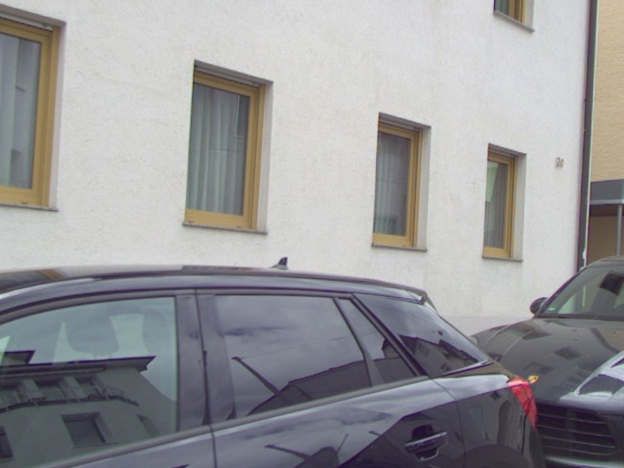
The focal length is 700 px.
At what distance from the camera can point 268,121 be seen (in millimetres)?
6386

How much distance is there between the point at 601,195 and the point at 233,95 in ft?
24.2

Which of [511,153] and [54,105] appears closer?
[54,105]

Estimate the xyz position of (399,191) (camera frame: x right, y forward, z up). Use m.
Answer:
(0.98, 8.00, 0.46)

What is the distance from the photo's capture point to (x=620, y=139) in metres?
13.5

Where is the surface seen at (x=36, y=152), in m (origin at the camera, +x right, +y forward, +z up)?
(-2.03, 5.09, 0.58)

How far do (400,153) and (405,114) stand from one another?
529 millimetres

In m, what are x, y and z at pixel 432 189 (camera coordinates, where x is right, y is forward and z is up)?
(1.34, 7.88, 0.48)

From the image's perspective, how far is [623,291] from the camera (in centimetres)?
635

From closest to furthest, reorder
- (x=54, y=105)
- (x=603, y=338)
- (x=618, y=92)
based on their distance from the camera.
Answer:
(x=603, y=338) → (x=54, y=105) → (x=618, y=92)

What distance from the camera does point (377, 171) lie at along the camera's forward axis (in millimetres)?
7799

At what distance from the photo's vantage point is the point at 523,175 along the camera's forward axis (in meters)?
9.19

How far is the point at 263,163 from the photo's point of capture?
6442 mm

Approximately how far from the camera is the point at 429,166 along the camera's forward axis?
7878 millimetres

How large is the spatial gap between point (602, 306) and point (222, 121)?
379 centimetres

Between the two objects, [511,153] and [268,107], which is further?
[511,153]

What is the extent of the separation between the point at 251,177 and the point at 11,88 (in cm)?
217

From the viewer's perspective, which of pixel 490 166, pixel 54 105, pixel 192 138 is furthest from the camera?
pixel 490 166

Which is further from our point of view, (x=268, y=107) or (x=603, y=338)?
(x=268, y=107)

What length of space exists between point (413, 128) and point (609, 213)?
740 centimetres

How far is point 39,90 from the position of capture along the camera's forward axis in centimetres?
518

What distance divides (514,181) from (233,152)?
428 cm

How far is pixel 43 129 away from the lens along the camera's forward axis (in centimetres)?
519
